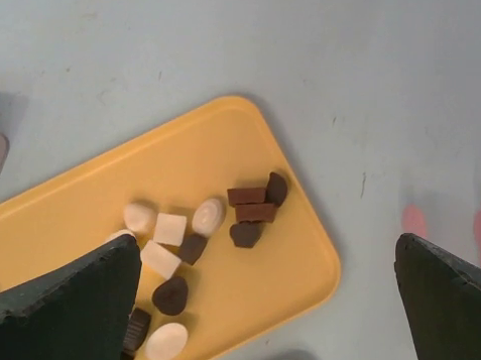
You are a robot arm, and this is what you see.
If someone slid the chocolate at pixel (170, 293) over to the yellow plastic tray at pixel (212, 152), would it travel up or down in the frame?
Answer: Up.
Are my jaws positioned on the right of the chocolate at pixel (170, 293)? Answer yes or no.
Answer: Yes.
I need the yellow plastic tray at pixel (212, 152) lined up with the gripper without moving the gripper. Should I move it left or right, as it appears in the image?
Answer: Right.
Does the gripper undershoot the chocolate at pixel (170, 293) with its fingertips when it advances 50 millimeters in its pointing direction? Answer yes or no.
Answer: Yes.
